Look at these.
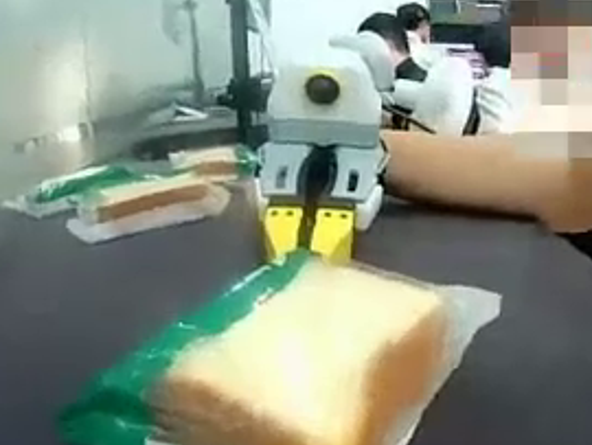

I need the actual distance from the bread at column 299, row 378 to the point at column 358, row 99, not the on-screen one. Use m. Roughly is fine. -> 0.21
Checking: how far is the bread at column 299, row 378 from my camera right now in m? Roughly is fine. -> 0.13
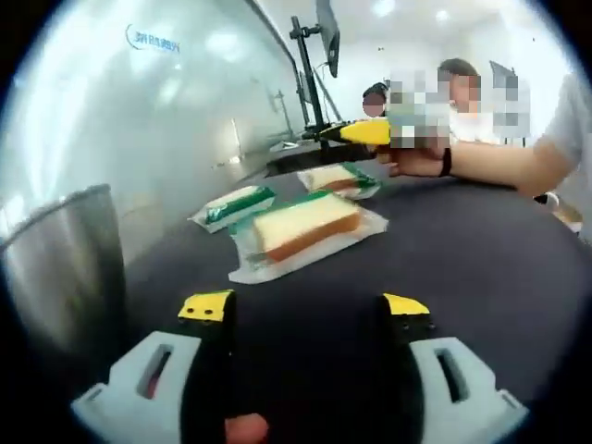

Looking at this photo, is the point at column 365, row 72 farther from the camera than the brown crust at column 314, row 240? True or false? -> true
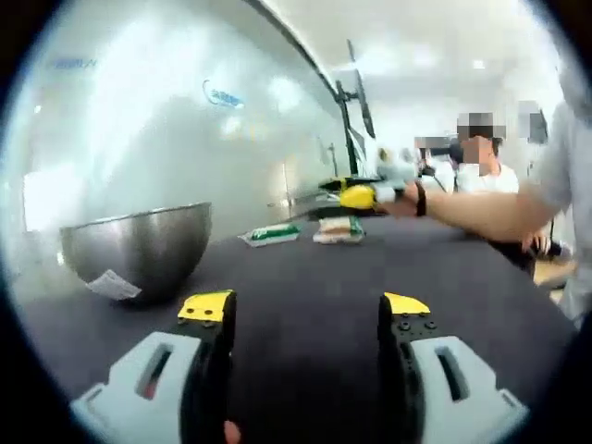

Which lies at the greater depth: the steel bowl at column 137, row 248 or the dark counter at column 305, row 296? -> dark counter
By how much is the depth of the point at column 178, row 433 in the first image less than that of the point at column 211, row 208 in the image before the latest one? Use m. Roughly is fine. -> 0.19
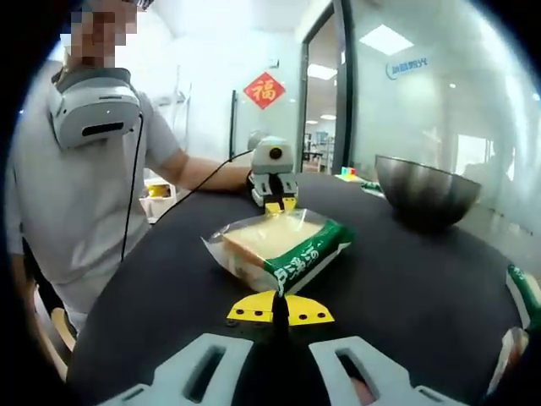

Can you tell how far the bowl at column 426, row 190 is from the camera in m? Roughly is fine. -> 0.22
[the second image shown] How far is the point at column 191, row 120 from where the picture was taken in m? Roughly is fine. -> 0.49
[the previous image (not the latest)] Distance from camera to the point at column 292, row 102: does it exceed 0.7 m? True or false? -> true
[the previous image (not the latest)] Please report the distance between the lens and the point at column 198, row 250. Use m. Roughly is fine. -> 0.26
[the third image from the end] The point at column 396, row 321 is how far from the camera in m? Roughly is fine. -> 0.07
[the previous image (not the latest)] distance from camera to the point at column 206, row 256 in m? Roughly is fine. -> 0.44
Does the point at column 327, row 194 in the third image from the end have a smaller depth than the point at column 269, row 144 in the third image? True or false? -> true
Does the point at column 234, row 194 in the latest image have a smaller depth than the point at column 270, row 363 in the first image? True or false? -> false
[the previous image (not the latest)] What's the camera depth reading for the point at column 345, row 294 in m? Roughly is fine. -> 0.22
